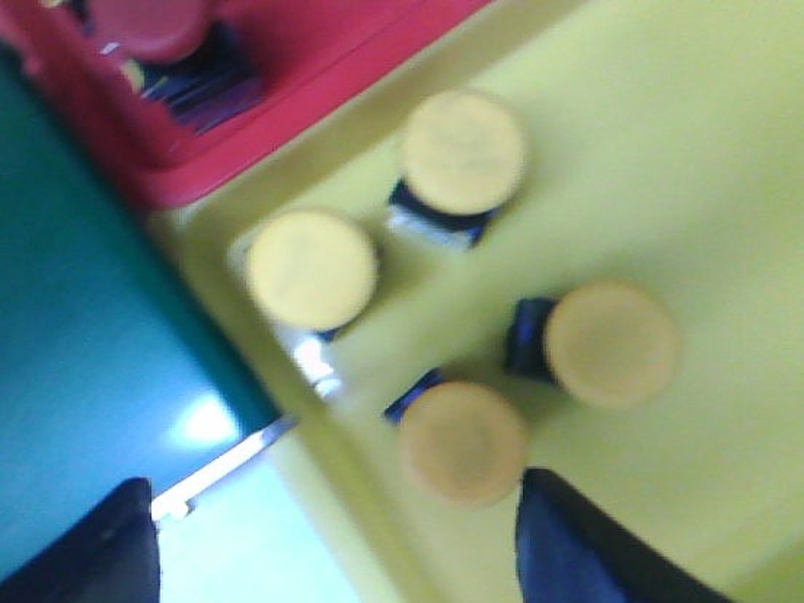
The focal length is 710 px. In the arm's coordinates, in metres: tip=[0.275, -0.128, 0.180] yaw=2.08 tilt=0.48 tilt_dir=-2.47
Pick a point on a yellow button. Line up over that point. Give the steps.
Yellow button: at (462, 433)
Spot straight below the gripper: (379, 461)
Gap right in the image ≈ 0.027 m
Gap up in the image ≈ 0.012 m
Image right, in the arm's axes = (cos(yaw), sin(yaw)) = (cos(2.08), sin(2.08)) = (-0.487, 0.873)
Image up, in the arm's axes = (-sin(yaw), cos(yaw)) = (-0.873, -0.487)
Move = gap right * image right + gap up * image up = 0.027 * (-0.487, 0.873) + 0.012 * (-0.873, -0.487) = (-0.024, 0.018) m
Target = tip + move = (0.275, -0.128) + (-0.024, 0.018) = (0.251, -0.110) m
Length of the move = sqrt((-0.024)^2 + 0.018^2) = 0.030 m
Already lined up (within 0.02 m)? 0.030 >= 0.02, so no
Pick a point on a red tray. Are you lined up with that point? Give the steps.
Red tray: at (319, 51)
Spot straight below the gripper: (379, 461)
Gap right in the image ≈ -0.018 m
Gap up in the image ≈ 0.162 m
Image right, in the arm's axes = (cos(yaw), sin(yaw)) = (cos(2.08), sin(2.08)) = (-0.487, 0.873)
Image up, in the arm's axes = (-sin(yaw), cos(yaw)) = (-0.873, -0.487)
Move = gap right * image right + gap up * image up = -0.018 * (-0.487, 0.873) + 0.162 * (-0.873, -0.487) = (-0.133, -0.095) m
Target = tip + move = (0.275, -0.128) + (-0.133, -0.095) = (0.142, -0.223) m
Length of the move = sqrt((-0.133)^2 + (-0.095)^2) = 0.163 m
Lined up (within 0.02 m)? 0.163 >= 0.02, so no
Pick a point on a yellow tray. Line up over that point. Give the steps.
Yellow tray: at (660, 108)
Spot straight below the gripper: (379, 461)
Gap right in the image ≈ 0.115 m
Gap up in the image ≈ 0.134 m
Image right, in the arm's axes = (cos(yaw), sin(yaw)) = (cos(2.08), sin(2.08)) = (-0.487, 0.873)
Image up, in the arm's axes = (-sin(yaw), cos(yaw)) = (-0.873, -0.487)
Move = gap right * image right + gap up * image up = 0.115 * (-0.487, 0.873) + 0.134 * (-0.873, -0.487) = (-0.173, 0.035) m
Target = tip + move = (0.275, -0.128) + (-0.173, 0.035) = (0.102, -0.093) m
Length of the move = sqrt((-0.173)^2 + 0.035^2) = 0.177 m
Already lined up (within 0.02 m)? 0.177 >= 0.02, so no
